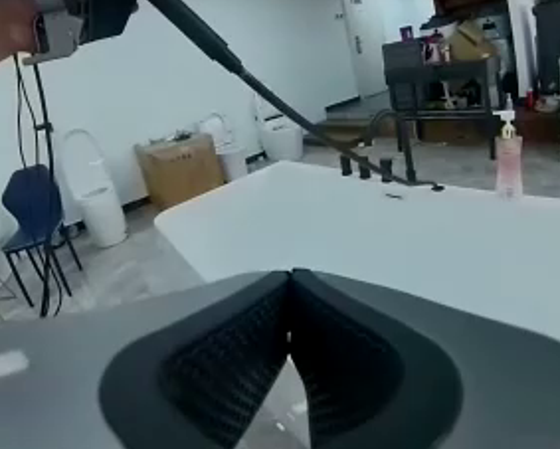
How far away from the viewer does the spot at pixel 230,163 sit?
From the lens, the spot at pixel 230,163 is about 297.2 cm away.
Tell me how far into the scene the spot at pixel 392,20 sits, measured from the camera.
In camera coordinates, the spot at pixel 392,20 has a depth of 459.5 cm.
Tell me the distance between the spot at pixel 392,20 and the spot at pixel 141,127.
The spot at pixel 141,127 lies at a distance from the spot at pixel 392,20 of about 497.6 cm.
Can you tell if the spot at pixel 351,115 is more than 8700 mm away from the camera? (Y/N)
N
